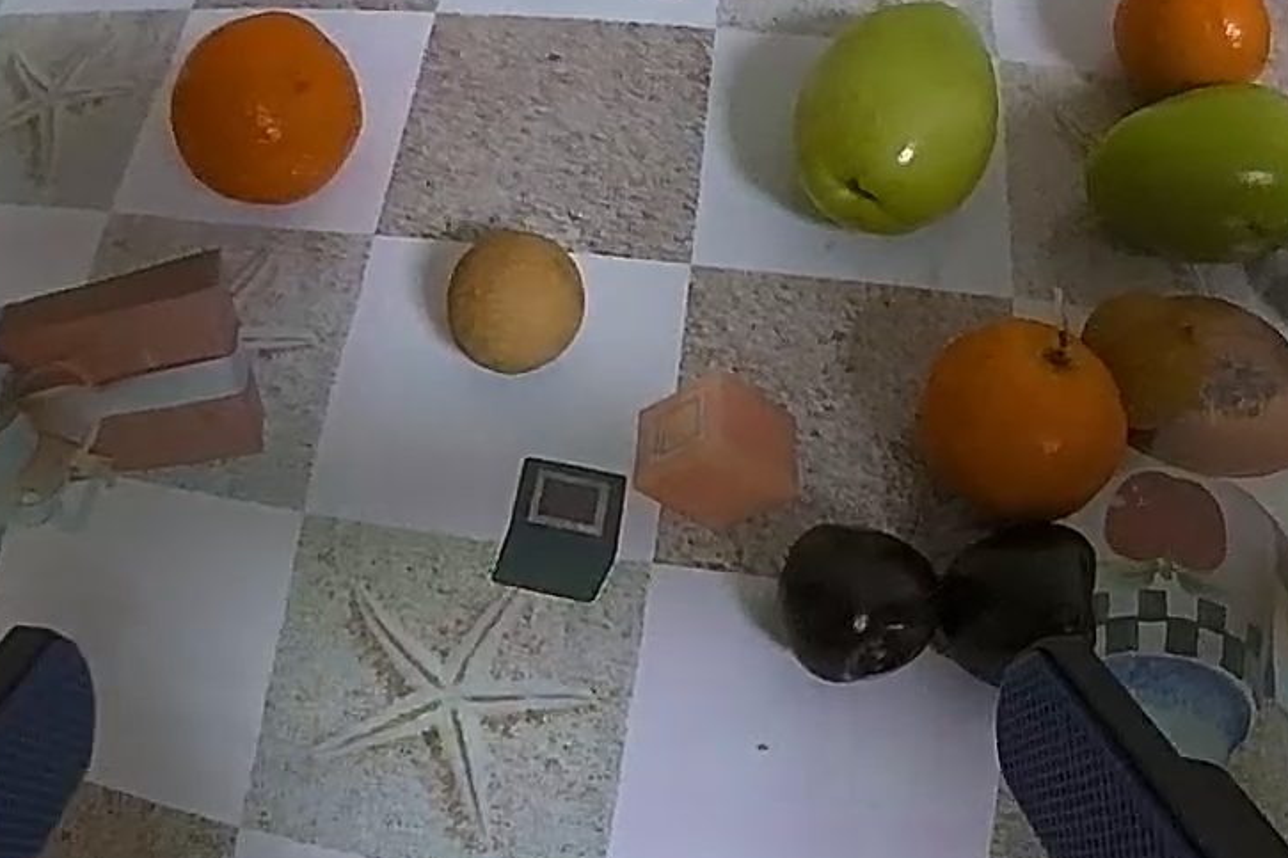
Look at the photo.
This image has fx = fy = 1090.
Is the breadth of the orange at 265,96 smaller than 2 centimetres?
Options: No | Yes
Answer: No
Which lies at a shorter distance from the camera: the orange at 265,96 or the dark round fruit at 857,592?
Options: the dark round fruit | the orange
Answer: the dark round fruit
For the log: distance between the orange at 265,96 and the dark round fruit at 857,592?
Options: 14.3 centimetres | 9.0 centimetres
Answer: 14.3 centimetres
